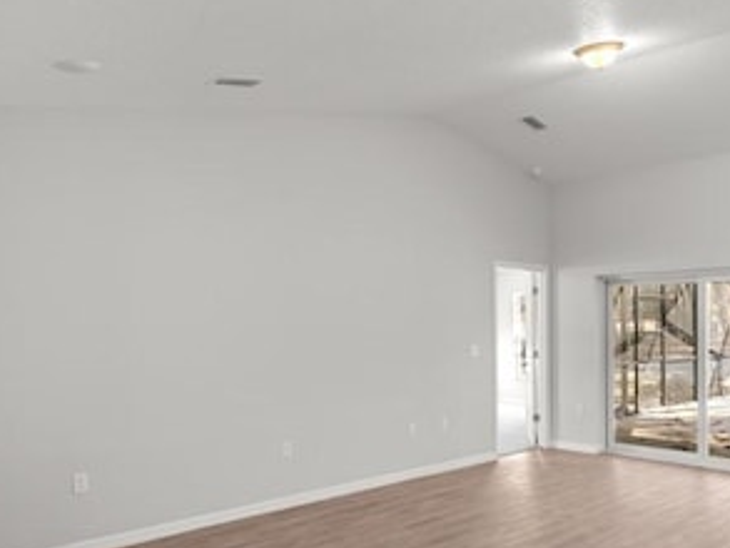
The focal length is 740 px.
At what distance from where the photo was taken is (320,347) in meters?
6.01

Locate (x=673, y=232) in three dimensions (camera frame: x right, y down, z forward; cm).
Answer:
(290, -40, 663)

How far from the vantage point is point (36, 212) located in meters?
4.89

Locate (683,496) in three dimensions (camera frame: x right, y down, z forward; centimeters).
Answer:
(247, 174, 532)

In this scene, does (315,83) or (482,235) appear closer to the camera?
(315,83)

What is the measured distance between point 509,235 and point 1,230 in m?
4.42

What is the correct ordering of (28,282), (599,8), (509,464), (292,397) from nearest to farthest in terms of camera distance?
1. (599,8)
2. (28,282)
3. (292,397)
4. (509,464)

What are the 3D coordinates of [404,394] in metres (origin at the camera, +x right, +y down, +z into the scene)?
(0.37, 1.06, 6.50)

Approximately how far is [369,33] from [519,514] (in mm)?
3362

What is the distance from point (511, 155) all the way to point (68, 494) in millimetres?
4764

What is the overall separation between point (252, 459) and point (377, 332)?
4.82 feet

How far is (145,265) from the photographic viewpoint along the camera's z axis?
17.3 feet

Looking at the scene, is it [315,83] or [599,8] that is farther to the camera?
[315,83]

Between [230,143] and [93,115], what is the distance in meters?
0.89

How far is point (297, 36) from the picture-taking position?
389cm

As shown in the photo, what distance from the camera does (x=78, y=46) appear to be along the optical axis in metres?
3.81

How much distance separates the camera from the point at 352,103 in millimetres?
5667

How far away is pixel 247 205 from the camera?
18.8ft

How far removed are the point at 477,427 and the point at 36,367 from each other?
12.5 ft

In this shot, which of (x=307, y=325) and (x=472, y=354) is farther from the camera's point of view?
(x=472, y=354)

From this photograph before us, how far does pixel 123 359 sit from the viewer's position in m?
5.14

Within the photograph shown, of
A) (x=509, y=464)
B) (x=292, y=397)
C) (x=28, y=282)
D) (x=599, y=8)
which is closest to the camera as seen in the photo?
(x=599, y=8)

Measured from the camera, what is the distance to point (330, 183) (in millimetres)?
6159
